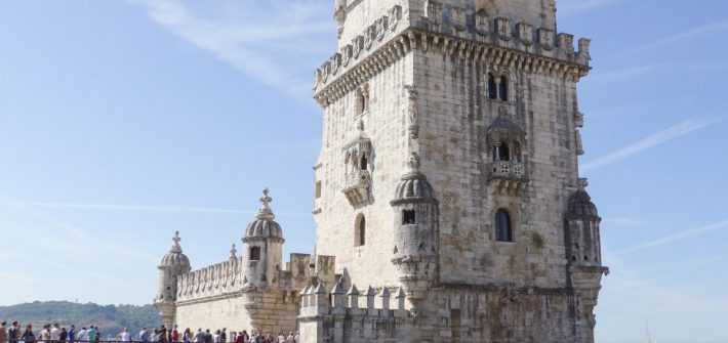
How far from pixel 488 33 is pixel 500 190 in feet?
23.3

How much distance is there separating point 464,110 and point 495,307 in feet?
27.9

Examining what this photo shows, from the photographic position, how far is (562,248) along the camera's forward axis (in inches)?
1336

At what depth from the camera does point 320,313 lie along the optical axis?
1102 inches

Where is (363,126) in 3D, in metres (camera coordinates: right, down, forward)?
(-0.02, -2.09, 35.09)

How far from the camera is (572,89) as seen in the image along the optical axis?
1425 inches

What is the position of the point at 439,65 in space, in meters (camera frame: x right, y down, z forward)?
(3.24, -4.59, 32.53)

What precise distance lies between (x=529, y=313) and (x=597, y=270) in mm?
3977

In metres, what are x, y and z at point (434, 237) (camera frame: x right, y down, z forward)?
(2.82, 2.63, 30.33)

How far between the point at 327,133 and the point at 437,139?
348 inches

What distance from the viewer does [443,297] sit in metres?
30.3

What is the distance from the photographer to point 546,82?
35312 mm

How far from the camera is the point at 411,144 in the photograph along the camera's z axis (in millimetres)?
31266

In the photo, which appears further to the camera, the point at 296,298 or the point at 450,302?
the point at 296,298

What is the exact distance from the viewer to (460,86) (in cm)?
3291

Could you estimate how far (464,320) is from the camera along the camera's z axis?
3067 centimetres

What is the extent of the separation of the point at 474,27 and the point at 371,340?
1447 centimetres

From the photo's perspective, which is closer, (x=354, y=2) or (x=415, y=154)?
(x=415, y=154)

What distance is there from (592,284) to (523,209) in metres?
4.69

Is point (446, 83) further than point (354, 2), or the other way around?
point (354, 2)

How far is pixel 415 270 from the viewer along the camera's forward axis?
29703mm
